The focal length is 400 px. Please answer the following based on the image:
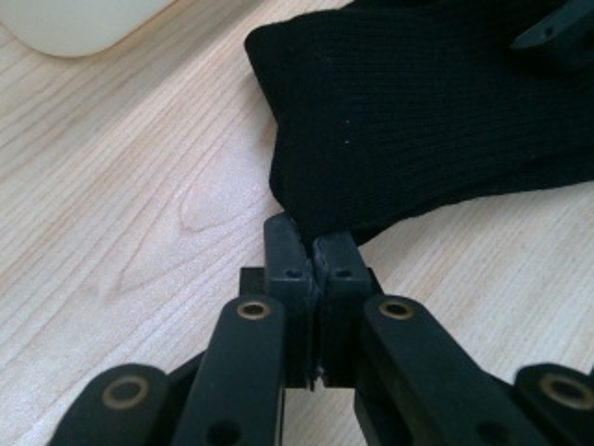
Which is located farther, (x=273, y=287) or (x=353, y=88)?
(x=353, y=88)

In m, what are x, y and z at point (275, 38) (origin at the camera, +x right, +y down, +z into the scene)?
(-0.006, -0.054, 0.117)

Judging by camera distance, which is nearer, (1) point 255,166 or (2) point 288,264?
(2) point 288,264

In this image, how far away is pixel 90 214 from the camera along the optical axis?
0.414 ft

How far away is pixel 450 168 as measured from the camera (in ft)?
0.358

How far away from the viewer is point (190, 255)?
12.7cm

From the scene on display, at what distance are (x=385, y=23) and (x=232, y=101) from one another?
58mm

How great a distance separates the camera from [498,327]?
13.5 centimetres

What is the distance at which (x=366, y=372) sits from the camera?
2.97 inches

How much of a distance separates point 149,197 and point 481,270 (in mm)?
114

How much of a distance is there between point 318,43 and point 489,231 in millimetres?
87

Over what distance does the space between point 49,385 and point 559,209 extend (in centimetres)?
17.9

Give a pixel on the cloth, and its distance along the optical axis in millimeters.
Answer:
(426, 112), 118 millimeters

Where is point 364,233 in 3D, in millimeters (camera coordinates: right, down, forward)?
(21, 3, 130)

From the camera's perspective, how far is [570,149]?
5.20 inches

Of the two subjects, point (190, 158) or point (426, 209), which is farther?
point (190, 158)

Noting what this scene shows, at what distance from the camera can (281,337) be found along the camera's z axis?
0.065 metres

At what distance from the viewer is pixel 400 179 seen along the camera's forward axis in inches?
3.99
